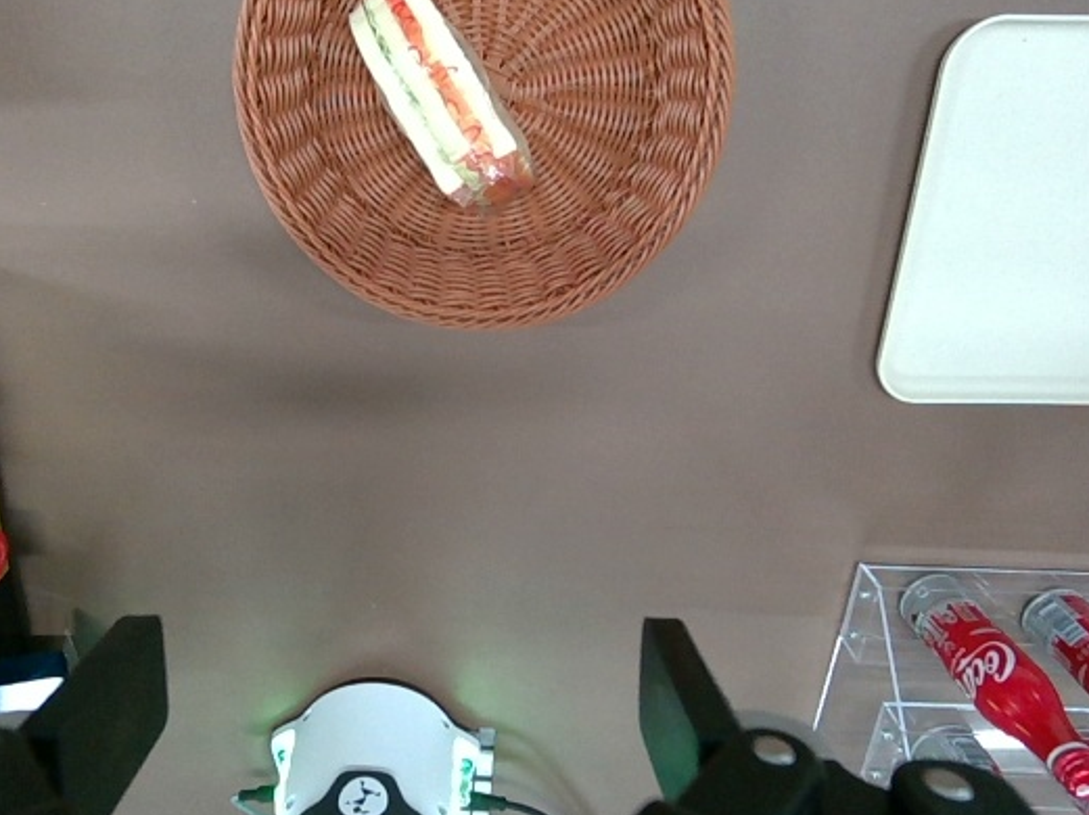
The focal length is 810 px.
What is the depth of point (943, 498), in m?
0.646
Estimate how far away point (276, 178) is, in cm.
50.0
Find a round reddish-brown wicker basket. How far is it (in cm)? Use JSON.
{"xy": [611, 172], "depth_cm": 53.8}
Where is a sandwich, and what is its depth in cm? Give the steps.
Location: (439, 90)
Endpoints: (393, 115), (475, 66)
Size in pixels = √((475 - 393)² + (115 - 66)²) = 96 px
True size ≈ 5.2 cm
Distance = focal length · true size / size in pixels = 810 · 5.2 / 96 = 43.9 cm
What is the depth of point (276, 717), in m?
0.737
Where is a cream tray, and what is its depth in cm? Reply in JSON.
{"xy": [1029, 214], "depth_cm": 55.7}
